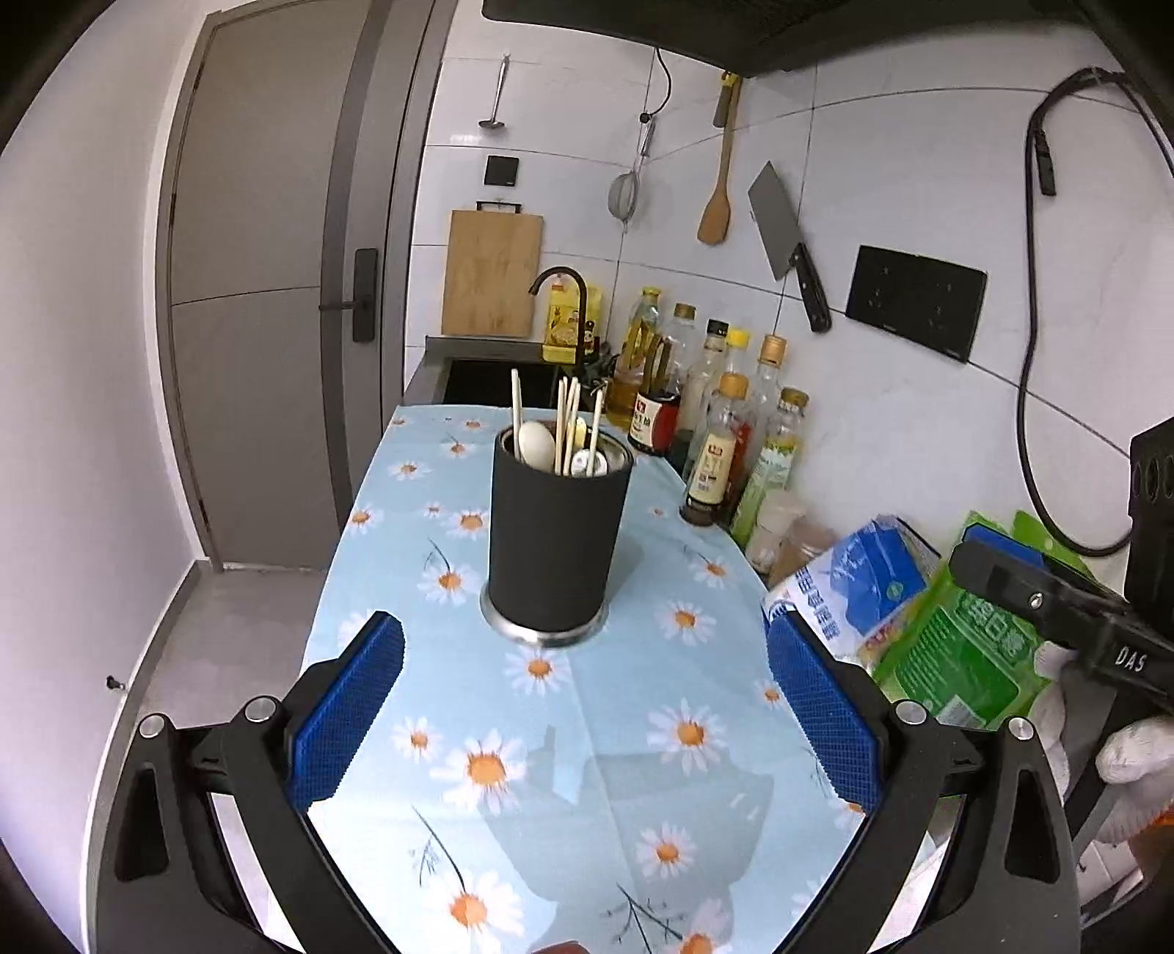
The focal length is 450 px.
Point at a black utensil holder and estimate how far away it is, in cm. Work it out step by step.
Location: (555, 540)
Edge pixels: (490, 532), (616, 542)
Size in pixels = √((616 - 490)² + (542 - 532)²) = 126 px
True size ≈ 10.0 cm
Distance = focal length × true size / size in pixels = 450 × 10.0 / 126 = 35.7 cm
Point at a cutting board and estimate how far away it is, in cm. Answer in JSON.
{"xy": [494, 274], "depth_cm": 113.4}
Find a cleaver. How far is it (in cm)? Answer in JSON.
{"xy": [789, 243], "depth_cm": 49.2}
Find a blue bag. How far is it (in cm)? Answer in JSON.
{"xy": [859, 580], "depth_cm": 36.1}
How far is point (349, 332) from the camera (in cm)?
114.6
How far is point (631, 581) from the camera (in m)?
0.47
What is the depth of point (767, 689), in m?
0.35
